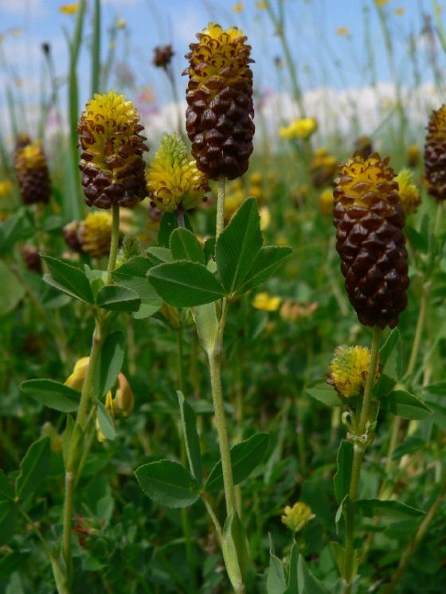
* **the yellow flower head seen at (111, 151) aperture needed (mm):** 9
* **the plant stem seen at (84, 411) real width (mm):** 2
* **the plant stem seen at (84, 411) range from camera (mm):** 147
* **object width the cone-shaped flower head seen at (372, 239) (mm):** 8
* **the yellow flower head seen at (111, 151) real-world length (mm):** 15
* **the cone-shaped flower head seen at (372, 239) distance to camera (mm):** 129
